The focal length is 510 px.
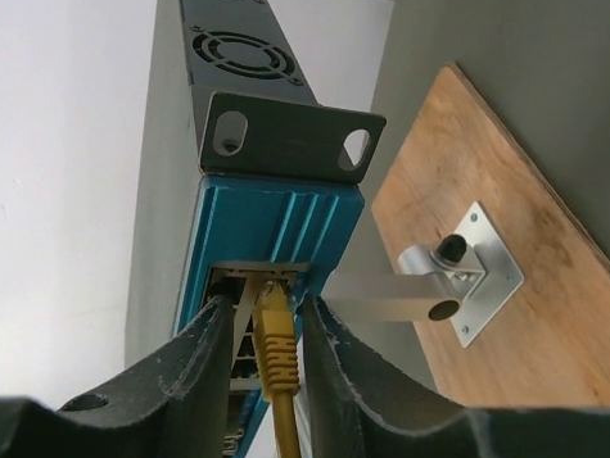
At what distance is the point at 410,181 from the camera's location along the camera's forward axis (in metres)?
0.607

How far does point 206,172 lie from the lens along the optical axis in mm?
120

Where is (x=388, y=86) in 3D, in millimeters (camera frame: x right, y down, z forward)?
(116, -200, 714)

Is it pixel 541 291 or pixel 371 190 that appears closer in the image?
pixel 541 291

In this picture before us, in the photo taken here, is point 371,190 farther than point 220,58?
Yes

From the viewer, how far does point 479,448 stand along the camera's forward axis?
0.033 meters

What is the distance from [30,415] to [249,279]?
0.110 m

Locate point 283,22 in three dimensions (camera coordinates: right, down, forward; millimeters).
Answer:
(-34, -312, 759)

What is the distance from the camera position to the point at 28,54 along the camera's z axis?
0.674m

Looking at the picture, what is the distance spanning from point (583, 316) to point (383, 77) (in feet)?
1.552

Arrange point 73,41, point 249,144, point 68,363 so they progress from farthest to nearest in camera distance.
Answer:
1. point 68,363
2. point 73,41
3. point 249,144

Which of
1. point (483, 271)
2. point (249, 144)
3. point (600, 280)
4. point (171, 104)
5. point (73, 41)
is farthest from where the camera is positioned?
point (73, 41)

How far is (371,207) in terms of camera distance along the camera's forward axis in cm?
69.8

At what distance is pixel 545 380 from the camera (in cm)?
38.7

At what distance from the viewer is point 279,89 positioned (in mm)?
164

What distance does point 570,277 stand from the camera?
37.6 cm

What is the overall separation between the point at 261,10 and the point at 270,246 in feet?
0.416

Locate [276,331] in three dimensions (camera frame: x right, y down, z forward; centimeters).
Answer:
(-0.8, 2.8, 13.4)

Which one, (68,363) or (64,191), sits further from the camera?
(68,363)

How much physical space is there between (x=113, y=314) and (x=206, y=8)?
758 millimetres

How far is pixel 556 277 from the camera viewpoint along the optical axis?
387 millimetres

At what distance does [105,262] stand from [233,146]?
0.768 meters

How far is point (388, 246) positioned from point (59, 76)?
0.516 meters
